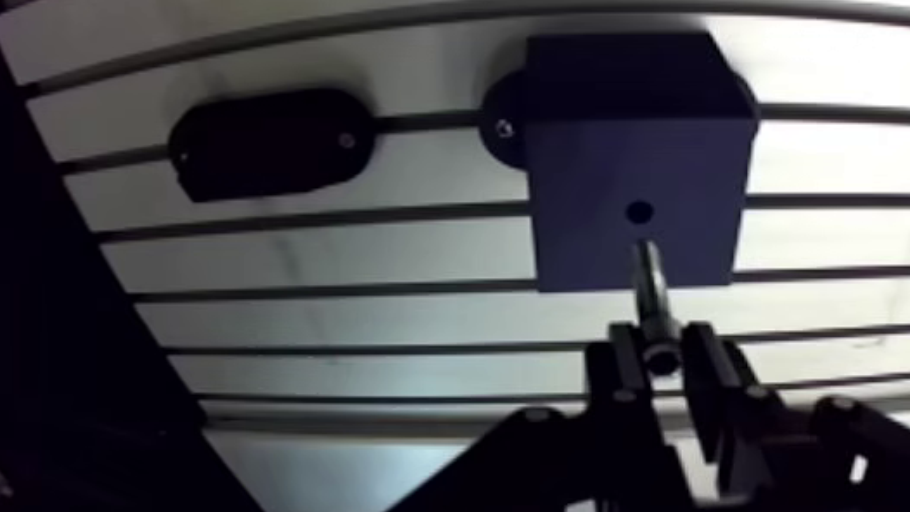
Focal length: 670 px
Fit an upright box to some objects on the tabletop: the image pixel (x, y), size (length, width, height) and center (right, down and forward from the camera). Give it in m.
black oval plastic part: [308, 139]; [0.099, 0.040, 0.022]; [-0.085, -0.051, 0.288] m

